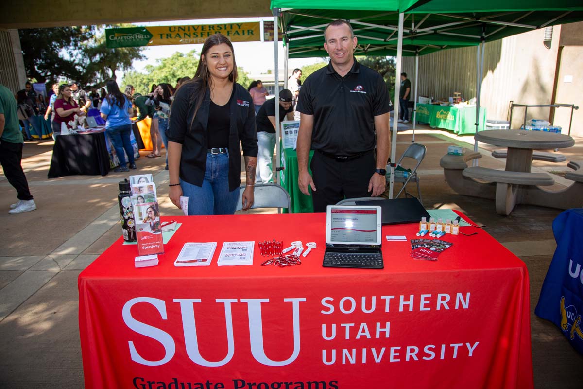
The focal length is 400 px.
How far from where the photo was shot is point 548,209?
4746mm

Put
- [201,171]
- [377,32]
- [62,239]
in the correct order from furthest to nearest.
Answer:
[377,32], [62,239], [201,171]

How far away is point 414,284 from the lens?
163 cm

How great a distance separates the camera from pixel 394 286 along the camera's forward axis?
5.33 feet

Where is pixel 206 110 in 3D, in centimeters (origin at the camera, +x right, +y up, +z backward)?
(-50, 50, -238)

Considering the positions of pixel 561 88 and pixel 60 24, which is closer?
pixel 561 88

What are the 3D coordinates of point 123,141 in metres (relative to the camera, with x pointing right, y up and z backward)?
(-3.05, 0.96, -7.30)

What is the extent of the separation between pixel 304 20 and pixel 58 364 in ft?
16.4

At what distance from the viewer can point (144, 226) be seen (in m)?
1.74

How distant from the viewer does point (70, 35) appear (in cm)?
1919

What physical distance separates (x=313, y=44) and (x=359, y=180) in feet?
18.5

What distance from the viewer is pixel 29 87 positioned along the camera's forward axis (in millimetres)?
12477

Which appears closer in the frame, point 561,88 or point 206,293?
point 206,293

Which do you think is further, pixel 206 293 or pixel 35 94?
pixel 35 94

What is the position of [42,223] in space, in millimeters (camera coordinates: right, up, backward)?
(-2939, -341, -4734)

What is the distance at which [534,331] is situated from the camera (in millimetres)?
2461

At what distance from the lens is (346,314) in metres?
1.65

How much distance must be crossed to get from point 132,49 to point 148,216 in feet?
82.1

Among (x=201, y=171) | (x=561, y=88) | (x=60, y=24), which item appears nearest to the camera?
(x=201, y=171)

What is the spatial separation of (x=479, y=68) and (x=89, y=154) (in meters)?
6.71

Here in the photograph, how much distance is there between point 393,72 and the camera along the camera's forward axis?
2131cm

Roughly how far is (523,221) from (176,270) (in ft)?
13.4

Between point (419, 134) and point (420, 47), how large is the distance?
10.0 ft
